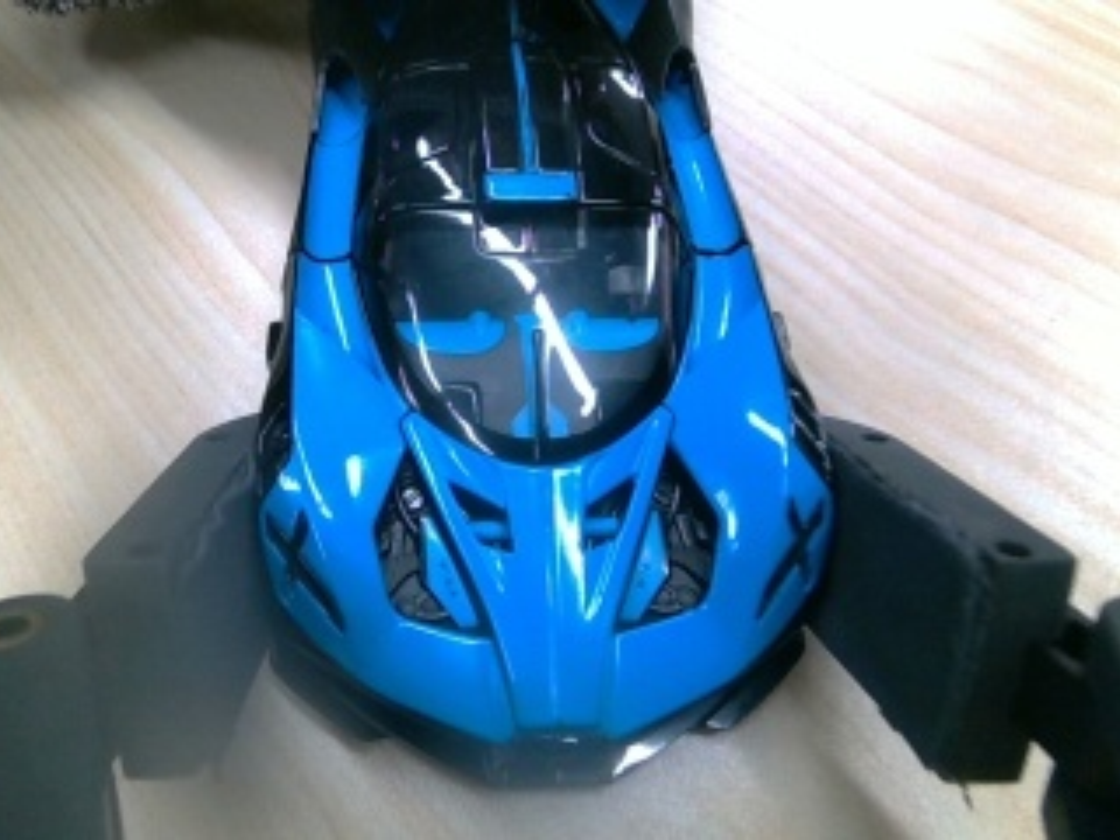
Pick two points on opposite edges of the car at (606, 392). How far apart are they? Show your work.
Physical size ≈ 5.8 cm
Endpoints: (267, 392), (806, 392)
Size in the image = 806 - 267 = 539 px
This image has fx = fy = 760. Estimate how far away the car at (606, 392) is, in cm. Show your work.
Distance = focal length × physical size / size in the image = 760 × 5.8 / 539 = 8.2 cm
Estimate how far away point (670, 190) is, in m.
0.091
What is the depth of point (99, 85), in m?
0.159
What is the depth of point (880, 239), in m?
0.136
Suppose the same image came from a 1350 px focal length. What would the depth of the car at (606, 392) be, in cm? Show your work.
Distance = focal length × physical size / size in the image = 1350 × 5.8 / 539 = 14.5 cm
